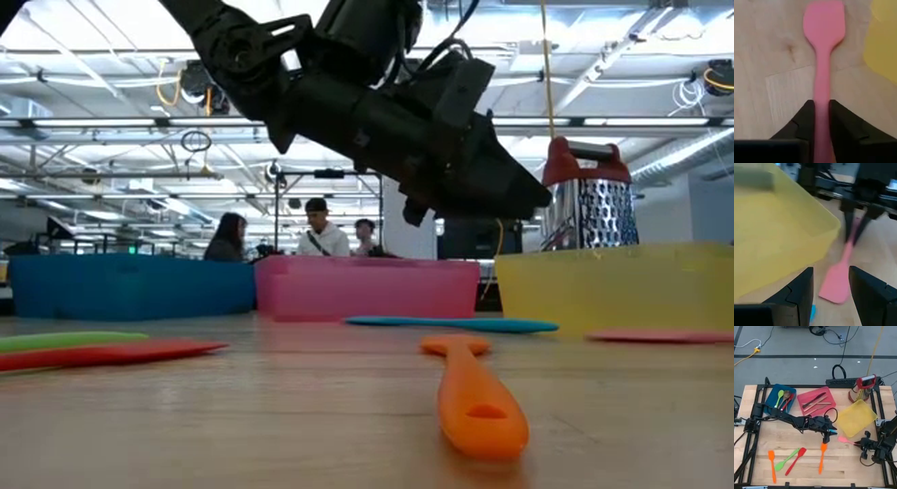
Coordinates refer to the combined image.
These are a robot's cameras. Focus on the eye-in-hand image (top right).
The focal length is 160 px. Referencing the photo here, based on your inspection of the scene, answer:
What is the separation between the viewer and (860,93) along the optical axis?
0.11 m

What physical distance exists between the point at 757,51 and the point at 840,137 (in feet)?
0.26

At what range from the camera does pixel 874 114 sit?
0.330 ft

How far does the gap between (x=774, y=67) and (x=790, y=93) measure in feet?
0.07

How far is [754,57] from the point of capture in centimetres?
11.1

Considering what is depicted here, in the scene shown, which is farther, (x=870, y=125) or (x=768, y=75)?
(x=768, y=75)

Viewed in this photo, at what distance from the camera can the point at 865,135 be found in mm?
63

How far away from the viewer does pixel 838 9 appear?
133mm

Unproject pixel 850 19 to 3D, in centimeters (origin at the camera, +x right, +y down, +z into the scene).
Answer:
(2.9, -5.1, 13.5)

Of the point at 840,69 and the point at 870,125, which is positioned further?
the point at 840,69

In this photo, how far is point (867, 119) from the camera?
0.324 feet

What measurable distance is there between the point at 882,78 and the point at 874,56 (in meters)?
0.02

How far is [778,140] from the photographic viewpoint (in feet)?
0.12

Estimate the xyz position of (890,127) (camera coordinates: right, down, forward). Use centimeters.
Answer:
(4.3, 2.7, 9.8)

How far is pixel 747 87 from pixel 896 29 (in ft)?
0.40

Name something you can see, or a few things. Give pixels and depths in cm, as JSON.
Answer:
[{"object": "blade", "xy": [824, 18], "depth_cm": 12.8}]

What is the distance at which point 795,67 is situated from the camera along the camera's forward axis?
11.1 cm

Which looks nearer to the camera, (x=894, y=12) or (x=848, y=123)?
(x=848, y=123)
